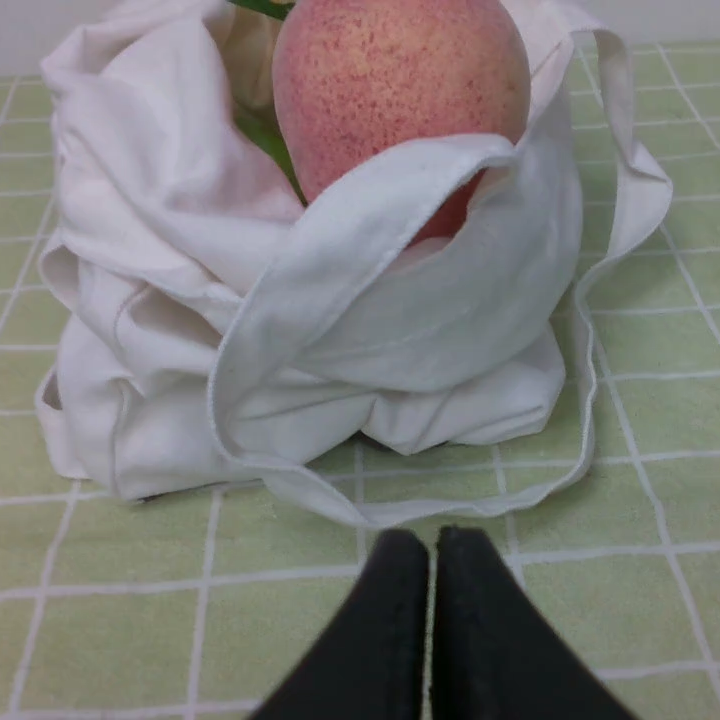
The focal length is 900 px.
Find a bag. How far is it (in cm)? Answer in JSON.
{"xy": [269, 336], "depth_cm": 22.2}
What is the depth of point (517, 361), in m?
0.29
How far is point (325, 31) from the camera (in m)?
0.23
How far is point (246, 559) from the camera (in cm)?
27.8
